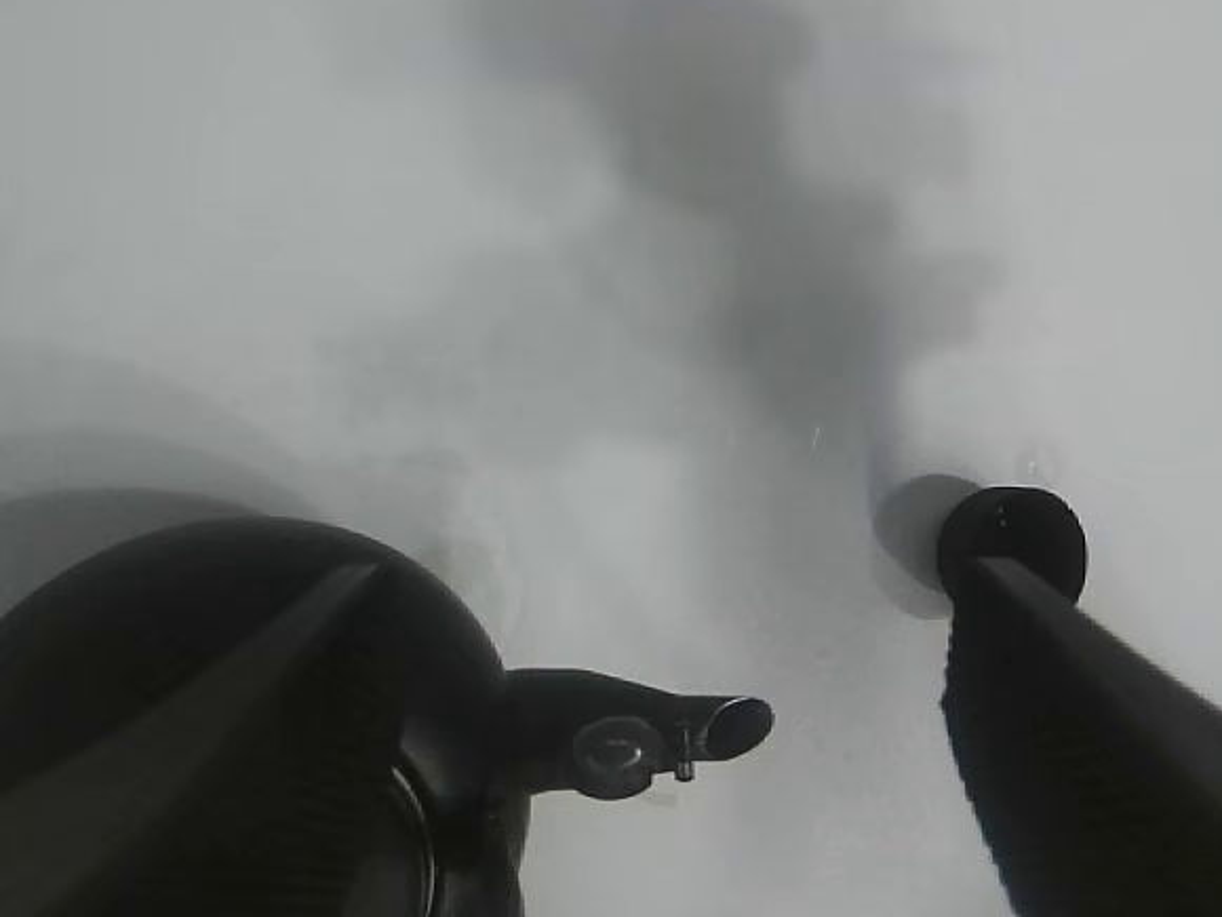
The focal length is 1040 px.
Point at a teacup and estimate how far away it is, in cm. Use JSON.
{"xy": [1012, 540], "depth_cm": 37.3}
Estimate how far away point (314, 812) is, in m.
0.095
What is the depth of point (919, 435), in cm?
38.1
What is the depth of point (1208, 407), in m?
0.431
